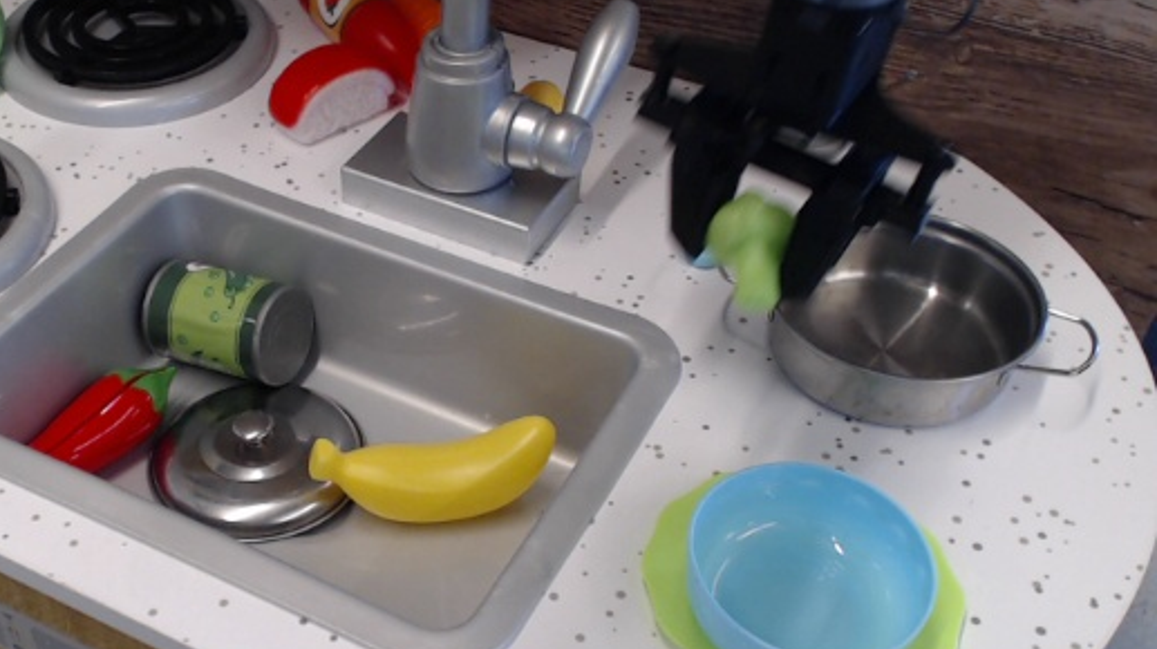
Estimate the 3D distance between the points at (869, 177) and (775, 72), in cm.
4.4
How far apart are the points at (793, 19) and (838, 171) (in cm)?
5.5
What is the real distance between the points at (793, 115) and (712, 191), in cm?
4.9
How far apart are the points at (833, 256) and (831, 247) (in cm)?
0.5
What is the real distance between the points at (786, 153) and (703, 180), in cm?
2.8
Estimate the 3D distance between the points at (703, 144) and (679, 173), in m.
0.016
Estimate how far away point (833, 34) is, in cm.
39.4
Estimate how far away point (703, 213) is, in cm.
46.5
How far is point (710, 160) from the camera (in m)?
0.442
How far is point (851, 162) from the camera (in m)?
0.423
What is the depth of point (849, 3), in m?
0.380
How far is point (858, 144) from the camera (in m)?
0.412
